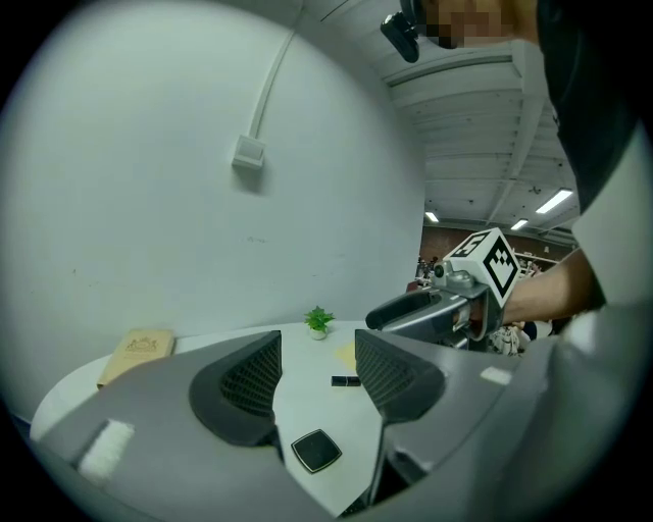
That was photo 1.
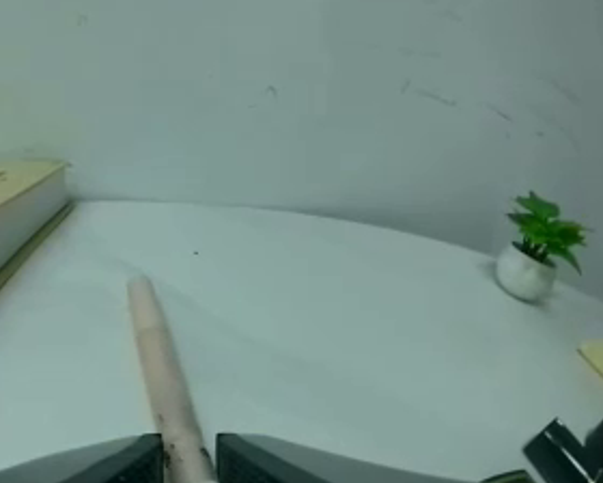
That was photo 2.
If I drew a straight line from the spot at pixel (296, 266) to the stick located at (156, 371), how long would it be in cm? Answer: 15.8
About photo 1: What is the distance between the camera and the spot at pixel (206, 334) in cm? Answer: 40.3
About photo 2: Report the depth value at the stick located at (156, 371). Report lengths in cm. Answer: 11.9
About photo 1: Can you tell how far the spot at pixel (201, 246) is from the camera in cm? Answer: 37.4
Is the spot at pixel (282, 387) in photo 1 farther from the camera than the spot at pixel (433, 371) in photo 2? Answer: Yes.
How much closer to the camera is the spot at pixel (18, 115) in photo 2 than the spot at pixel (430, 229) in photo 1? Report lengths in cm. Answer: 442.4
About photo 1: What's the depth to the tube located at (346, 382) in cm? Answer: 31.4
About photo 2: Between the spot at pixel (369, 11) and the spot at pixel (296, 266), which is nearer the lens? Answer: spot at pixel (296, 266)
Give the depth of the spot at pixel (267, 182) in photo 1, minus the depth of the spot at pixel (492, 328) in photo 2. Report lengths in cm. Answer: 21.3
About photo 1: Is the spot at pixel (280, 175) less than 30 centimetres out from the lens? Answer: No.
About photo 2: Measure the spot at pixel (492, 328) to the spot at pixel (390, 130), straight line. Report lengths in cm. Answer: 24.3
